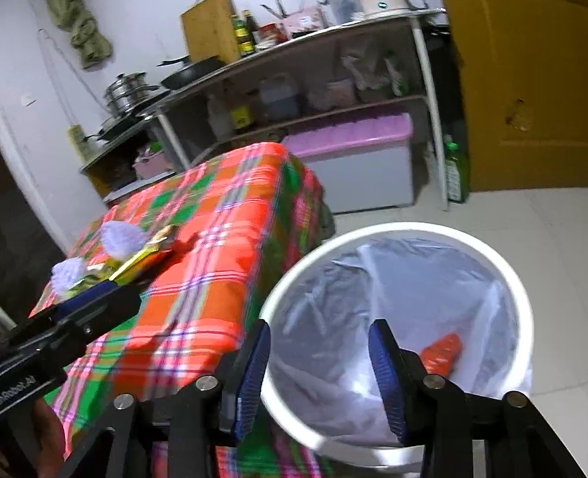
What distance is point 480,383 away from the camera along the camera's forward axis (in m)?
0.216

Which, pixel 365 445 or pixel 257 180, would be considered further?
pixel 257 180

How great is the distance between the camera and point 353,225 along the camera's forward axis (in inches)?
43.43

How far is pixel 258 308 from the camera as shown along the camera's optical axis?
0.270 meters

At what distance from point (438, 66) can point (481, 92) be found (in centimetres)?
20.9

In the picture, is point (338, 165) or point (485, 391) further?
point (338, 165)

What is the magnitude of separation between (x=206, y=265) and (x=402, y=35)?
1.195 metres

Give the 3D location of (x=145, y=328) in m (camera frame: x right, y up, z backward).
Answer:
(-0.147, -0.085, -0.246)

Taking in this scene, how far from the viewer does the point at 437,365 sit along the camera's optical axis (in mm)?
277

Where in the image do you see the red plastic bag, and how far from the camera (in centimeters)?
(443, 354), 28.1 centimeters

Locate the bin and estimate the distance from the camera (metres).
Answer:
[520,316], 0.162 metres

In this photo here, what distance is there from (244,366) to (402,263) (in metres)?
0.263

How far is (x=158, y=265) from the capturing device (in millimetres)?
327

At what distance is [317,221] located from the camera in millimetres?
516

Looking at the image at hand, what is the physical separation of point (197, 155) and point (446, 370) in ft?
4.208

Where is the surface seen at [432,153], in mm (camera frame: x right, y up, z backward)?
(645, 415, -1201)

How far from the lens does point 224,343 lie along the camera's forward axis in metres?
0.211

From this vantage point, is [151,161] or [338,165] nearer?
[338,165]

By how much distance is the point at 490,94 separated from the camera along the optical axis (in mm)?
725
